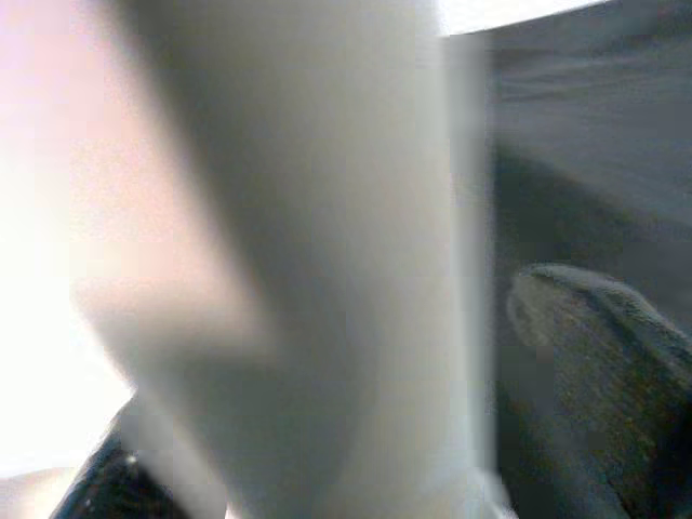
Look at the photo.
(1) Does the gap between the lens and pixel (582, 435) exceed 200mm?
Solution: No.
(2) Is pixel (571, 369) out past 30mm from the camera?
Solution: Yes.
(3) What's the depth to pixel (655, 407), in mm?
Solution: Looks like 64mm.
(4) If you measured straight from pixel (584, 341) to pixel (571, 369) with a ruler, what would you get, in mm?
Solution: Roughly 6mm.
(5) How far does the camera sit from pixel (590, 460), in mm?
Solution: Its depth is about 71mm.
(6) From the camera's point of view, is pixel (584, 341) more than 200mm away?
Solution: No.
(7) the depth at pixel (568, 280), in mm?
Solution: 83mm or so.
